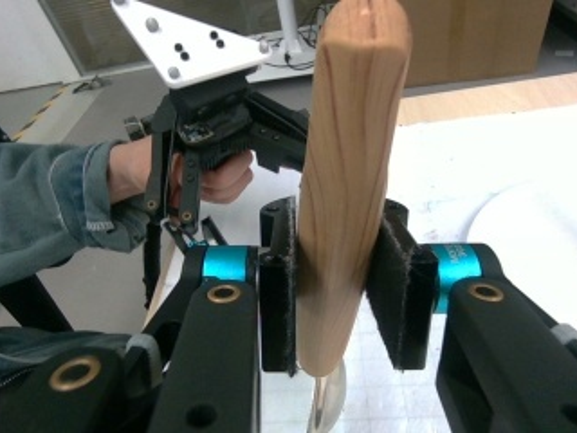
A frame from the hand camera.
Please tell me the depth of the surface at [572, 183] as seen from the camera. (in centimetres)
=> Somewhere near 34.0 cm.
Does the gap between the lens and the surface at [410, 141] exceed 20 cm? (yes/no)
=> yes
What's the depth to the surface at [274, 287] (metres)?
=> Close to 0.078 m.
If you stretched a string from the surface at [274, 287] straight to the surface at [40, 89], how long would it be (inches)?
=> The distance is about 124.4 in.
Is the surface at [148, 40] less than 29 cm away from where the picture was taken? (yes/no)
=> yes
